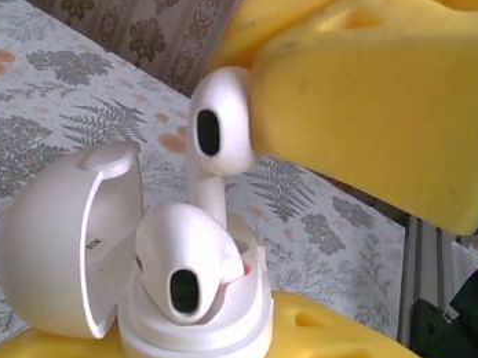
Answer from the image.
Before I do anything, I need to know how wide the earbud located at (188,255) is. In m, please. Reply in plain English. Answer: The earbud located at (188,255) is approximately 0.013 m in width.
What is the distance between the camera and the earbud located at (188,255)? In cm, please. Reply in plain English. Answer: The earbud located at (188,255) appears at a camera distance of 6.5 cm.
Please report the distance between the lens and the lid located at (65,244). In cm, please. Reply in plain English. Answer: The estimated depth of the lid located at (65,244) from the camera is 6.4 cm.
